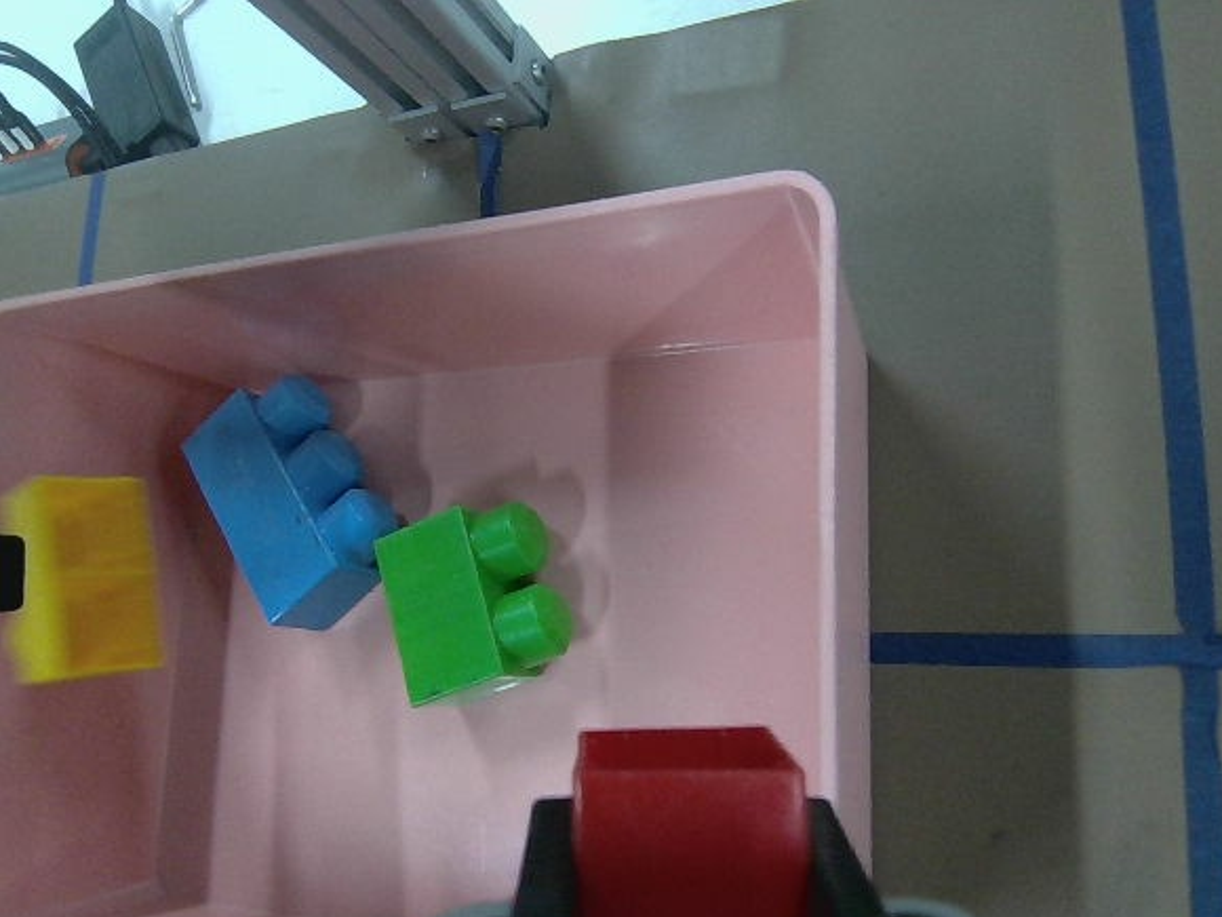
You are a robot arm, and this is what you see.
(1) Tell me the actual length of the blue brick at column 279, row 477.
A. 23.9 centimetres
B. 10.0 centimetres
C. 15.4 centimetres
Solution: B
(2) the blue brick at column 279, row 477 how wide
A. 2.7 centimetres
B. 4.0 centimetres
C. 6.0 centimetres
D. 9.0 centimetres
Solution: C
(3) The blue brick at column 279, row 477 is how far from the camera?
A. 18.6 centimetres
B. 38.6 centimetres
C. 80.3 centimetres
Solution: B
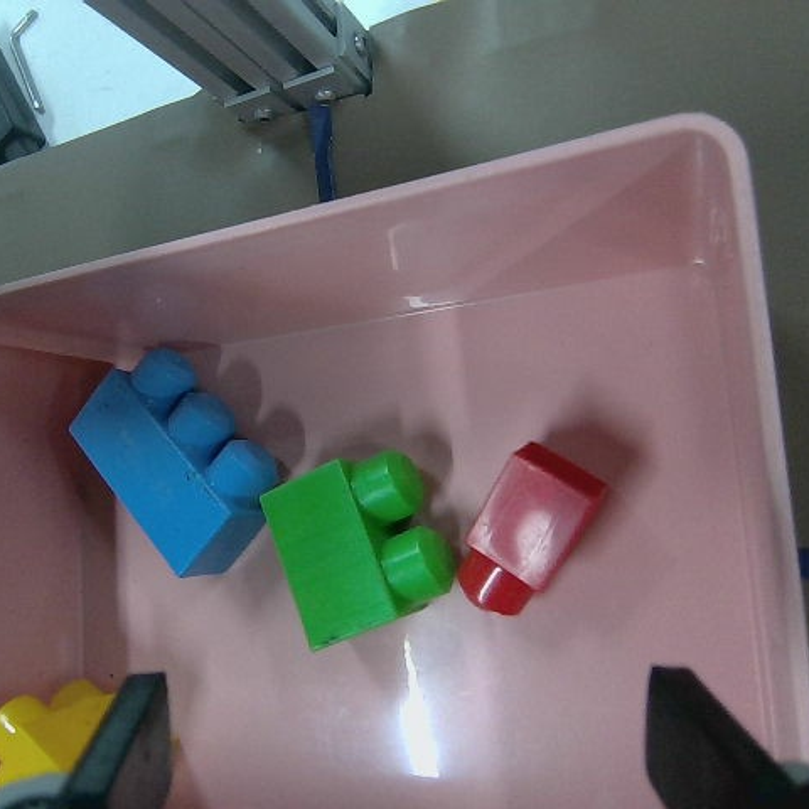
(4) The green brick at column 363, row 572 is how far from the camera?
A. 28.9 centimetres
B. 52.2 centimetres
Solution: A
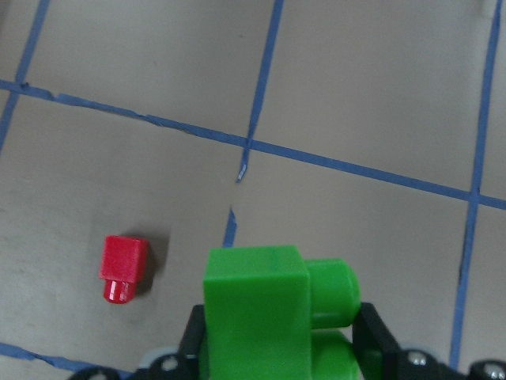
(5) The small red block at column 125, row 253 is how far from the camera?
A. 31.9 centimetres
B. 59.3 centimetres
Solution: A
